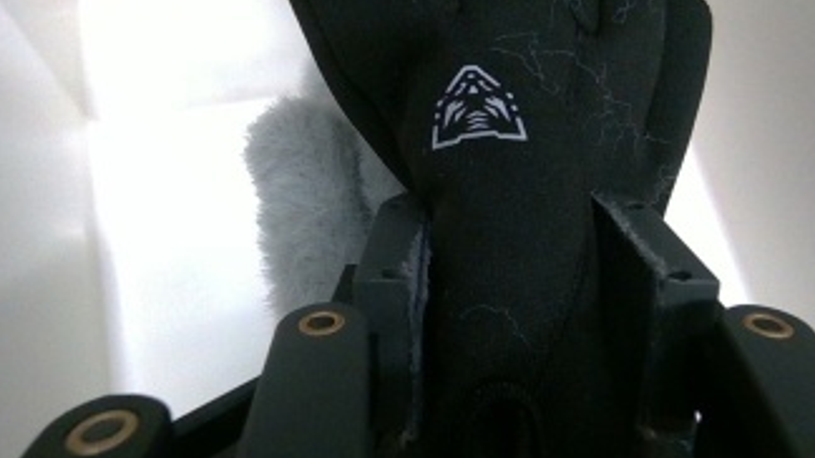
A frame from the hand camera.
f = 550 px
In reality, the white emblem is fourteen millimetres wide.
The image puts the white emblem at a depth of ninety-four millimetres.
